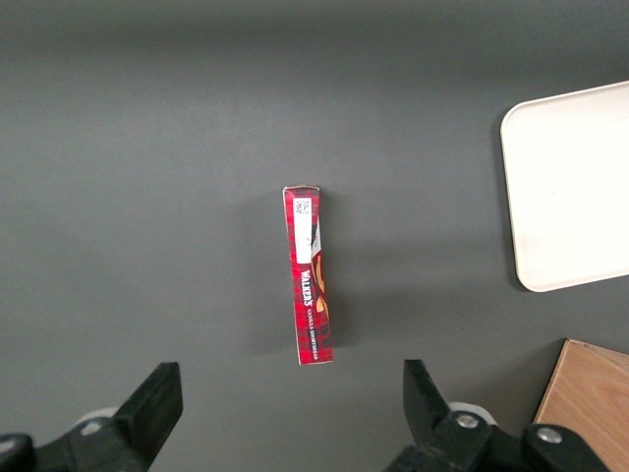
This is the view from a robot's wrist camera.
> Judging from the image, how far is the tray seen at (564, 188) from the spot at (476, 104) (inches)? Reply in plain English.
The tray seen at (564, 188) and the spot at (476, 104) are 6.8 in apart.
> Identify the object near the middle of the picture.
It is a narrow red tartan Walkers box.
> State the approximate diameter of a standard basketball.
A standard basketball is about 24 cm in diameter.
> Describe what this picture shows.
A gripper's black fingers reach over a dark grey surface holding a narrow red patterned box, a pale rounded-corner item and a wooden object.
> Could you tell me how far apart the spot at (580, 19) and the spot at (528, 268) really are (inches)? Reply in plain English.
Measured in 3D, the distance from the spot at (580, 19) to the spot at (528, 268) is 13.2 in.
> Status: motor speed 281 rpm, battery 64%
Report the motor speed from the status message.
The motor speed is 281 rpm.
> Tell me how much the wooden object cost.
Can't tell from the photo.
